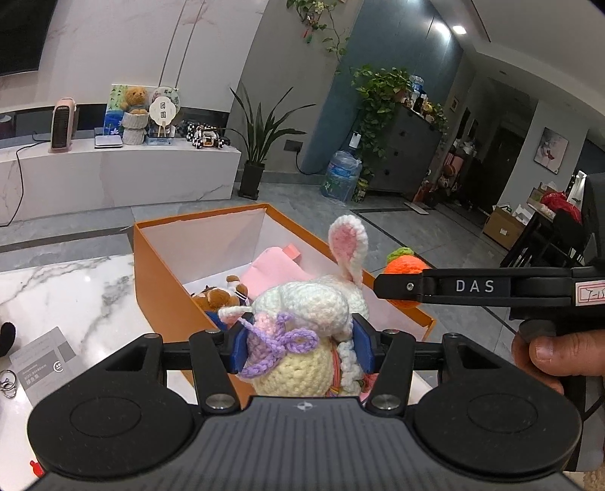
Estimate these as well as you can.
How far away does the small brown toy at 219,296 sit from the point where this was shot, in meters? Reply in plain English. The estimated depth of the small brown toy at 219,296 from the camera is 0.278 m.
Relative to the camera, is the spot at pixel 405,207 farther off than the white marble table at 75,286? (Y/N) Y
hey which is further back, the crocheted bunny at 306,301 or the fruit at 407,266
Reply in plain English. Of the crocheted bunny at 306,301 and the fruit at 407,266, the one farther from the camera is the fruit.
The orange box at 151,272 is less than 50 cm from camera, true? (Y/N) Y
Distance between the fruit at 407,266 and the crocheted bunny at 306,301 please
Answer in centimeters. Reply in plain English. In the real scene, the fruit at 407,266 and the crocheted bunny at 306,301 are separated by 11.6 cm, point to point.
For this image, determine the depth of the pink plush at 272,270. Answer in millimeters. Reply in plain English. From the viewpoint of this photo, the pink plush at 272,270 is 381 mm away.
